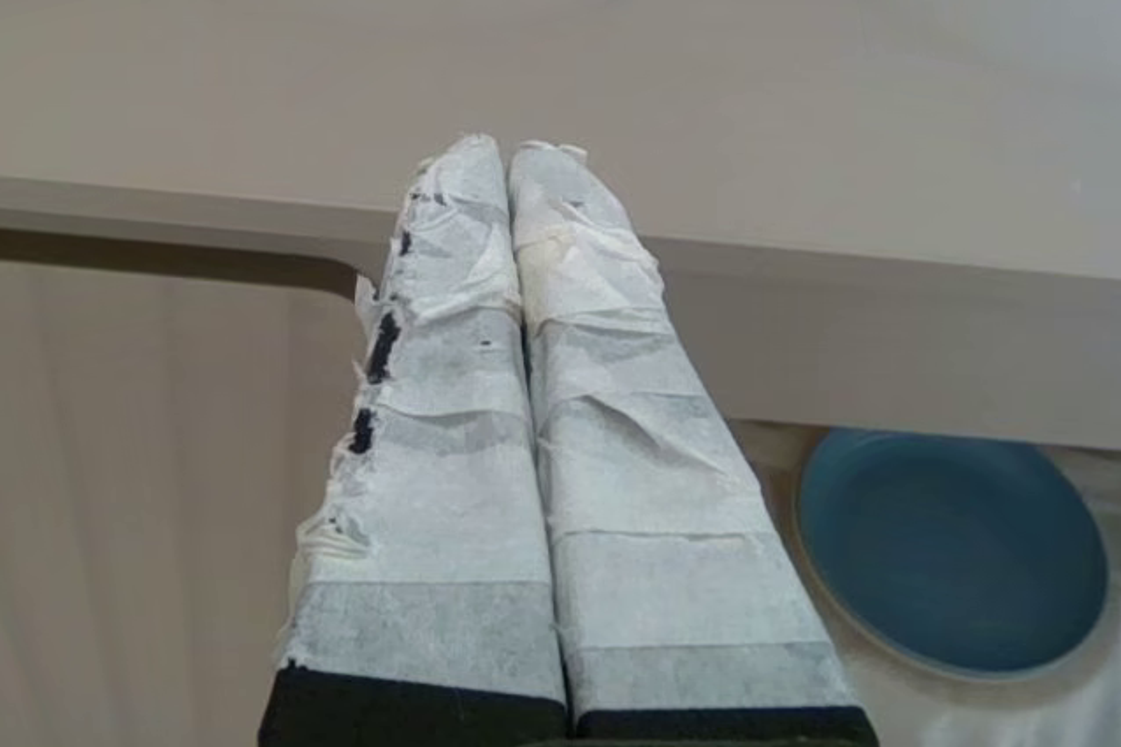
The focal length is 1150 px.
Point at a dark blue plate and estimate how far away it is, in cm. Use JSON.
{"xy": [949, 536], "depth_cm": 75.7}
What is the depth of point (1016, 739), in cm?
69.1
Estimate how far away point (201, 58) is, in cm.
41.4
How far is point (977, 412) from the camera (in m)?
0.43
